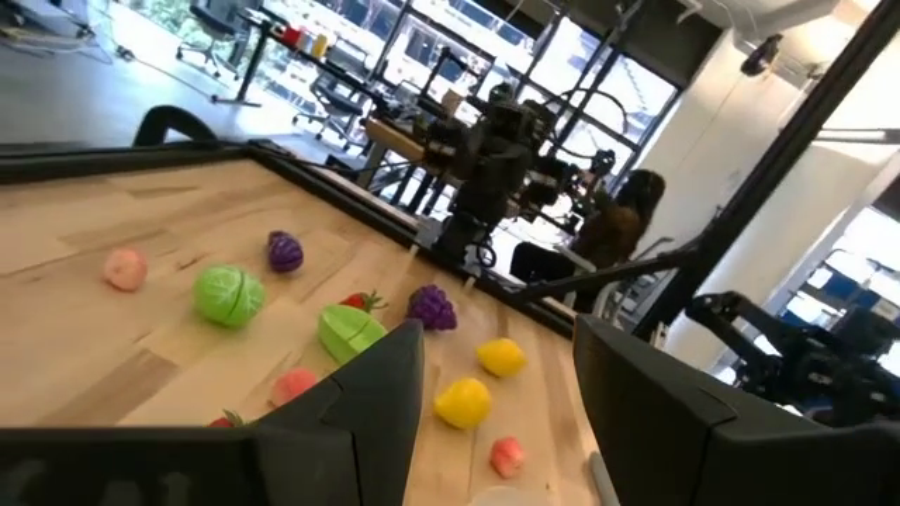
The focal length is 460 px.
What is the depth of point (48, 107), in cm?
234.8
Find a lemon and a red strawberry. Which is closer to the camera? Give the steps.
Lemon: pixel (501, 356), depth ≈ 52.0 cm
Red strawberry: pixel (508, 456), depth ≈ 37.7 cm
Comparison: 37.7 < 52.0
Answer: red strawberry
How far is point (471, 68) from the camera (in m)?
4.218
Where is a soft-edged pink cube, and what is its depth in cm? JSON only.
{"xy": [298, 377], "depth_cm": 32.0}
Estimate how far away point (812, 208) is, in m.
3.597
